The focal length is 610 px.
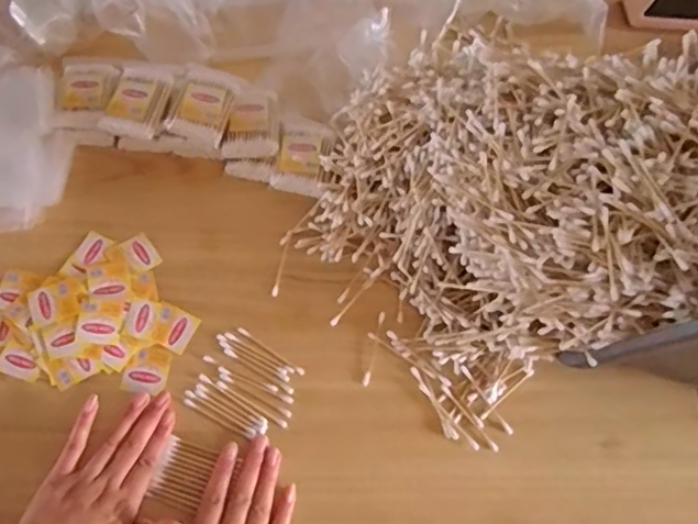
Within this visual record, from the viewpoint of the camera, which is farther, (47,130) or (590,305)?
(47,130)

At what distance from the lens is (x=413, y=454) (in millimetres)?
547

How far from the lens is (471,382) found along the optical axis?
1.897ft

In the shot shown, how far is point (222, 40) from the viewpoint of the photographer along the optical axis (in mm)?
708

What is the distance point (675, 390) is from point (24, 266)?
0.619 m

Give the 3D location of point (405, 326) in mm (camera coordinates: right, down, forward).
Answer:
(50, 61, 590)

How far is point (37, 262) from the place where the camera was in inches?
21.72

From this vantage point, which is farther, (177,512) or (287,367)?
(287,367)

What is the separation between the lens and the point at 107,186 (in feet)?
1.959

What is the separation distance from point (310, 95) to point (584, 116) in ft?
0.897

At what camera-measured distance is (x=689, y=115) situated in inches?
21.23

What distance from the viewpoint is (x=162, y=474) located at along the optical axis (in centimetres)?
49.9

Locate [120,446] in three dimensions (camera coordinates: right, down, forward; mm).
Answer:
(-189, 153, 485)

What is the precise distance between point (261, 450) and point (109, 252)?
23.7 cm

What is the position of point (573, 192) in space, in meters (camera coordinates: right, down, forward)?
(0.172, -0.054, 0.511)

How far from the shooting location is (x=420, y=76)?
594 mm

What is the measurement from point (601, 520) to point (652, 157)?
0.303 m

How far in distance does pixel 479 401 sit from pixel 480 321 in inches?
2.84

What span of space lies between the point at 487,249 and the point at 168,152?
0.331 meters

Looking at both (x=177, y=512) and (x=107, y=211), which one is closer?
(x=177, y=512)

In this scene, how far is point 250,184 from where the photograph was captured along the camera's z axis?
2.053 ft

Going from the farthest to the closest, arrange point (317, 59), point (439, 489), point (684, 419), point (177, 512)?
point (317, 59), point (684, 419), point (439, 489), point (177, 512)

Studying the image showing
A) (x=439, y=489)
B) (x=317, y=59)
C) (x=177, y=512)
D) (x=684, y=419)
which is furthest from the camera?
(x=317, y=59)
